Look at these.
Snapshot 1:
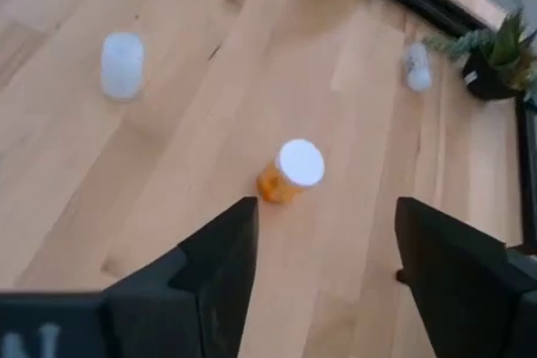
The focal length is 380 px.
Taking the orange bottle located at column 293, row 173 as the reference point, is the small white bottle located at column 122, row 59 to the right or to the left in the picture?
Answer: Left
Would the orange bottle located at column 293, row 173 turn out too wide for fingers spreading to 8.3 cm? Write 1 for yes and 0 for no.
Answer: 0
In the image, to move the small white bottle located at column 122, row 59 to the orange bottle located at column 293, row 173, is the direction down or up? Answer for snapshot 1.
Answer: Down
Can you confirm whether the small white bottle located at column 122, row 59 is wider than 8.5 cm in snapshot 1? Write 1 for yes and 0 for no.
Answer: 0
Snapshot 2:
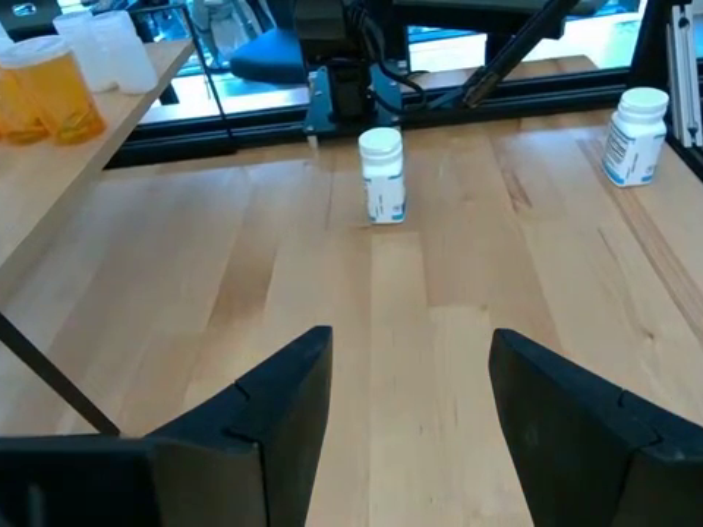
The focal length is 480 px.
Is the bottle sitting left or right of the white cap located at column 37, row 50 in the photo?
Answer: Right
